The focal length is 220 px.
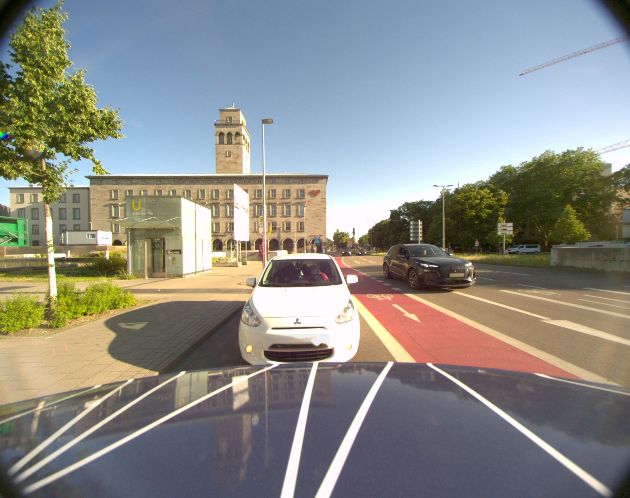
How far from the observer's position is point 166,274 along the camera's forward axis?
1133 centimetres

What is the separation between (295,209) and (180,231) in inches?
1796

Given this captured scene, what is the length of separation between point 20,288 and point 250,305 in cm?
1238

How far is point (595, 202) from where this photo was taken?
161 feet

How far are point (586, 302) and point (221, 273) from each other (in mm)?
15768

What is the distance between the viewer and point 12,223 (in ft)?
152

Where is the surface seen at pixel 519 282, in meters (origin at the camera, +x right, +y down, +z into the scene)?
(8.54, 1.31, 9.30)

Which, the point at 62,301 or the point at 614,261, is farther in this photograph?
the point at 614,261

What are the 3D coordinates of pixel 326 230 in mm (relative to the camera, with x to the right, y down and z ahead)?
(2571, -5308, 56127)

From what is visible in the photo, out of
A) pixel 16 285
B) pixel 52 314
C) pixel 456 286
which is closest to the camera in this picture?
pixel 52 314

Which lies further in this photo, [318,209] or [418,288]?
[318,209]

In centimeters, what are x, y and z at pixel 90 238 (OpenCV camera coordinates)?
(-4526, -265, 4432)

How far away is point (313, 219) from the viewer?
56.0 meters

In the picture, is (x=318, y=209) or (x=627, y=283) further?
(x=318, y=209)

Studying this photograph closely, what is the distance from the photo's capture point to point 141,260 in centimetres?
1126

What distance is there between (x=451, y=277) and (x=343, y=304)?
6217 millimetres

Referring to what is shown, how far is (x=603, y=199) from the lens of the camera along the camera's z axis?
4991cm

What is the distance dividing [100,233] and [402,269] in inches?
2335

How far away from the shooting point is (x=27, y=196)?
5798 cm

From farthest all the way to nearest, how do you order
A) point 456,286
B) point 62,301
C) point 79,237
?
point 79,237 > point 456,286 > point 62,301

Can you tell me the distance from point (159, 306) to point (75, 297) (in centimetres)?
193

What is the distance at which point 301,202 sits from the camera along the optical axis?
55.7 m

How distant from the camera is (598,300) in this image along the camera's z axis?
6.12 metres
